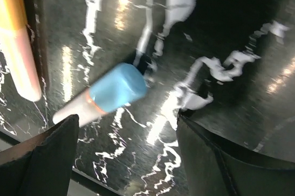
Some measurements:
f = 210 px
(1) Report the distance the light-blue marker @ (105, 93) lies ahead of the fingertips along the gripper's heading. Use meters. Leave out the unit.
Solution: 0.007
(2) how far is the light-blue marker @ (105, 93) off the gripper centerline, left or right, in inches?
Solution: left: 0.5
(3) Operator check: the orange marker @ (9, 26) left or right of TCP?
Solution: left
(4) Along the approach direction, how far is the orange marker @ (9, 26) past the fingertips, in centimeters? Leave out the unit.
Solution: 4.2
